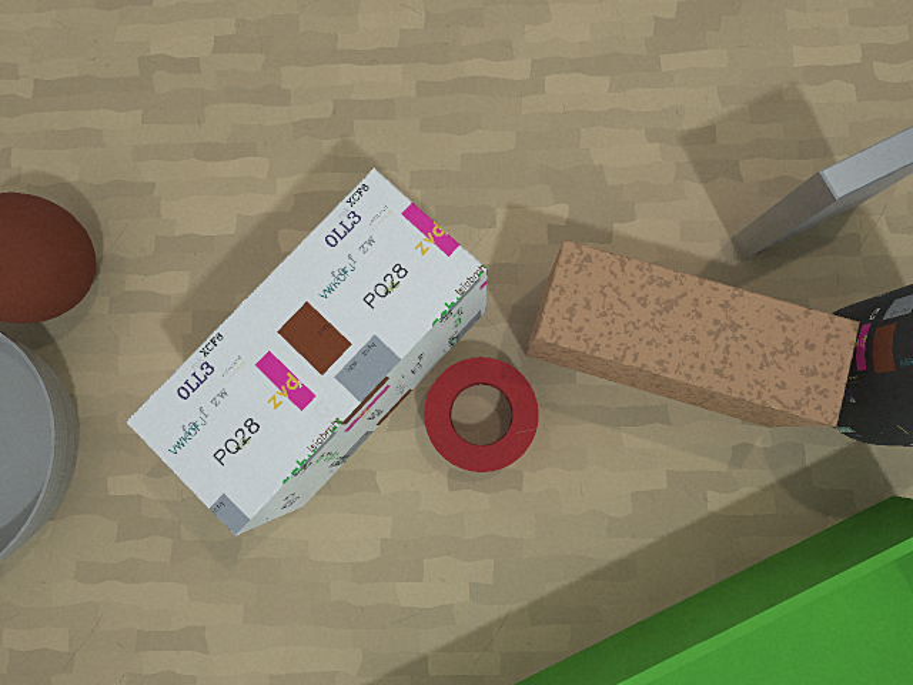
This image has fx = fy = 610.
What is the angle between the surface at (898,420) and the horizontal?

around 90°

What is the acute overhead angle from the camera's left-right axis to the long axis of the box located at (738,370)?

around 17°

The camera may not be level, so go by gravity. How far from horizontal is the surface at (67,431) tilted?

around 74°

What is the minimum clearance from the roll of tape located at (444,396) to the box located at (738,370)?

around 1.1 cm

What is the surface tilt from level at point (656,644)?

around 90°

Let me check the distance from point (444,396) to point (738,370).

around 13.6 cm

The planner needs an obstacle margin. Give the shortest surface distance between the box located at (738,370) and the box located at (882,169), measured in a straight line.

around 3.7 cm

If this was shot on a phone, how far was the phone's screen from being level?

around 8°

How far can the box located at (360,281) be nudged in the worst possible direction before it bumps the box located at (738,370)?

around 2.7 cm

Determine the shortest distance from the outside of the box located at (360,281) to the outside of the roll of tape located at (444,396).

around 0.7 cm

